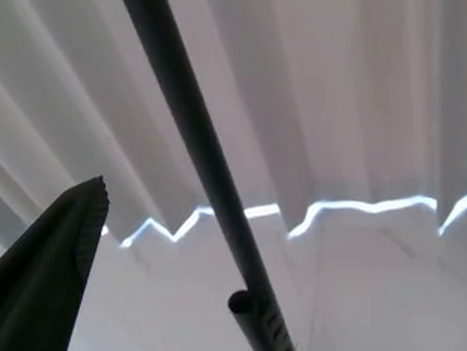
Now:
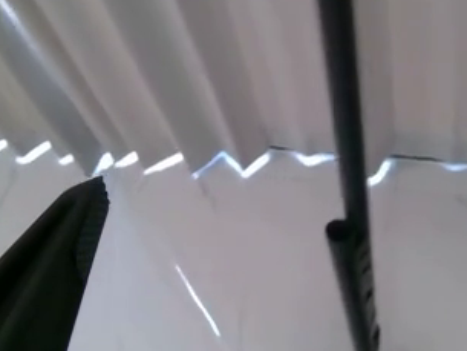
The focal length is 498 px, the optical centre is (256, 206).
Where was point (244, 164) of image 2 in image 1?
[172, 229]
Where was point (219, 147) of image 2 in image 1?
[145, 214]
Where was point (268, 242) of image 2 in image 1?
[206, 303]
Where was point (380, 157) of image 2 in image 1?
[304, 205]
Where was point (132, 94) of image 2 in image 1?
[51, 171]
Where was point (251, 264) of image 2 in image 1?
[192, 327]
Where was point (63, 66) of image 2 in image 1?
out of view
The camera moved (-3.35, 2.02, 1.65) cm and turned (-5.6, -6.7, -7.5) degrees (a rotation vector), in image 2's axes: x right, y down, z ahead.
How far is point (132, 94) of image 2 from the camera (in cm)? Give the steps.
Match in image 1: (51, 171)
Lens distortion: small
Corrected for the turn = (51, 171) rotated by (5.6, 6.7, 7.5) degrees = (123, 102)
Parallax in x = 123 - 132 = -9 px, too small to triangulate
Depth ≈ 142.2 cm
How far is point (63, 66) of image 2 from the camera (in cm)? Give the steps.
Match in image 1: out of view, so can't triangulate
Depth ≈ 137.9 cm
